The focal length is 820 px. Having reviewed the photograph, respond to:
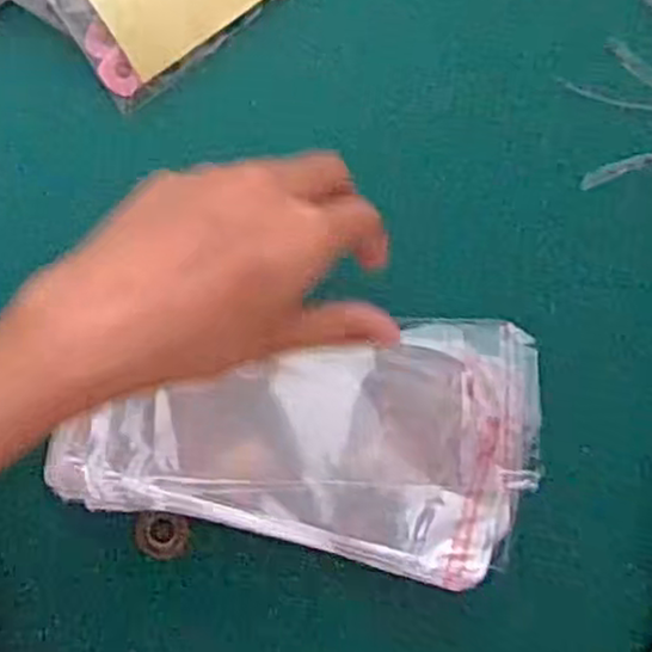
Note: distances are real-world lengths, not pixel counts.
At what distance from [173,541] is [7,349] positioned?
0.484ft

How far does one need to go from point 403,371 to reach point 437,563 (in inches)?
3.14

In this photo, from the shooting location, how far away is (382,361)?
0.37 metres

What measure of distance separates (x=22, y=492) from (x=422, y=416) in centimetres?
17.2

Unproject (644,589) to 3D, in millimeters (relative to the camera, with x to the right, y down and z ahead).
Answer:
(140, 117, 407)

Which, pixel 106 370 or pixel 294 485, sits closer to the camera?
pixel 106 370

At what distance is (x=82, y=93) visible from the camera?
35.1cm

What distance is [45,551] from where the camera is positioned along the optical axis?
13.82 inches

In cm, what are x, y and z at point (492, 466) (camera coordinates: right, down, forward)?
(6.6, 5.7, 36.0)

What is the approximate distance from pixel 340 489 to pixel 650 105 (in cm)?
23.6

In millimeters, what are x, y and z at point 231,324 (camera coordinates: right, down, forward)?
(-30, -1, 255)

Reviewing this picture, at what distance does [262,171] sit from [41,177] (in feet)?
0.46

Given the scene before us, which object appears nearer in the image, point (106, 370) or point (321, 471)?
point (106, 370)

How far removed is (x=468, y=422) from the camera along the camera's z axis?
0.36 m

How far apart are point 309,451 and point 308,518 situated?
2.8cm

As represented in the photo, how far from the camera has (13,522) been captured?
0.34 metres

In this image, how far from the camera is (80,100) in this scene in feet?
1.16

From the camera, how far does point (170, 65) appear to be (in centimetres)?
35.6

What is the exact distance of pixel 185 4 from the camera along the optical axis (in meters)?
0.35

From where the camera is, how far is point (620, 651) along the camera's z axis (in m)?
0.40
